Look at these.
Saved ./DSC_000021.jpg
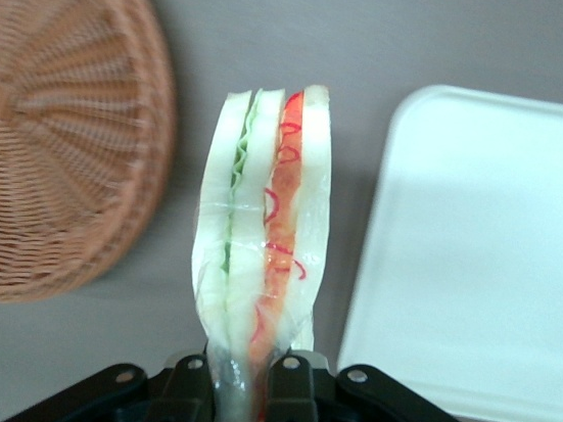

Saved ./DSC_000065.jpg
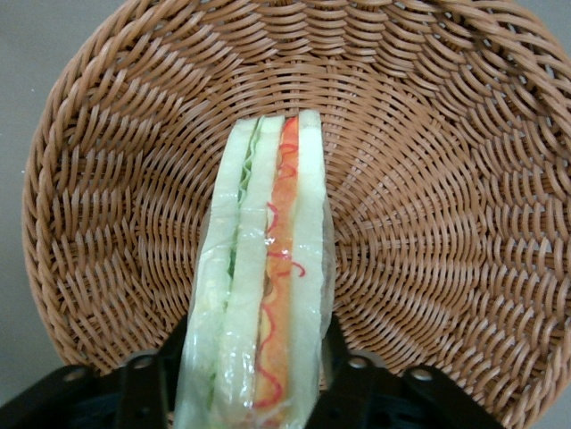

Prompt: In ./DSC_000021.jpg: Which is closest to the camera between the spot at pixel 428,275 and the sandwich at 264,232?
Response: The sandwich at 264,232 is nearer.

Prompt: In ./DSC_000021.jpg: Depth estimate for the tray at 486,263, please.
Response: I'd say 12.4 inches.

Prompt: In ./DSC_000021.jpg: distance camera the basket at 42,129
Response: About 11.7 inches from the camera.

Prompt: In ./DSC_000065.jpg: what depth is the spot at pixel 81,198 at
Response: About 7.5 inches.

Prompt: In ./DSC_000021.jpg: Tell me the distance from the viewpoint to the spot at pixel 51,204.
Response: 12.3 inches from the camera.

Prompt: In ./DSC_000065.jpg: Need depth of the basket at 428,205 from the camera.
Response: The basket at 428,205 sits about 7.9 inches away.

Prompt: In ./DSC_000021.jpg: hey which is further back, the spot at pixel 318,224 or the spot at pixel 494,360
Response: The spot at pixel 494,360 is more distant.

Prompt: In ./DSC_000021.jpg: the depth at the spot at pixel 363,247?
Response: Approximately 12.6 inches.

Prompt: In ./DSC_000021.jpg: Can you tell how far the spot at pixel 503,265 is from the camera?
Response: Somewhere near 12.4 inches.

